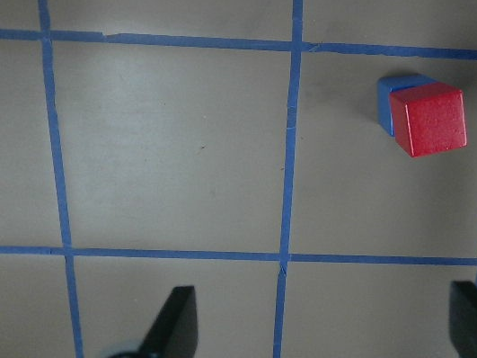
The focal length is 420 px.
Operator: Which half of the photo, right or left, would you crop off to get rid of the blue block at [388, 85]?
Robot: Right.
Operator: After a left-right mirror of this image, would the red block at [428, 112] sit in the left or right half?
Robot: Left.
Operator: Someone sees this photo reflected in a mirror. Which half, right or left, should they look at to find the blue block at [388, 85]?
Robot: Left.
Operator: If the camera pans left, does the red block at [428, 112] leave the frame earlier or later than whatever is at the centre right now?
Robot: Earlier.
